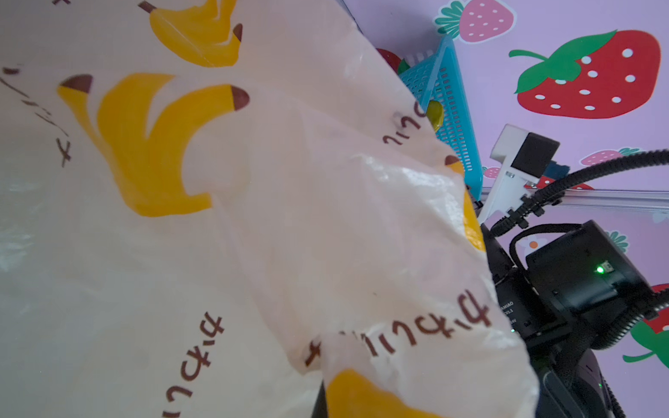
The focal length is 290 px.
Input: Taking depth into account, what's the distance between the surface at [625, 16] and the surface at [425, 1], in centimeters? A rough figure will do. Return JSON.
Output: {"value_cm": 23}
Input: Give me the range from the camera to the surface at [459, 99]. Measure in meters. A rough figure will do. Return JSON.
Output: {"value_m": 0.48}
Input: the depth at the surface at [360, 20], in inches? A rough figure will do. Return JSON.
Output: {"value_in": 17}
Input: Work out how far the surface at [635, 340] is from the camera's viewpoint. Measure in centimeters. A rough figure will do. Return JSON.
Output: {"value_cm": 58}
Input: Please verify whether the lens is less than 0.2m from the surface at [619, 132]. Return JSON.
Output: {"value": false}
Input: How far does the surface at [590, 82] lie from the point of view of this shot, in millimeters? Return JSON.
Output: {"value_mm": 426}
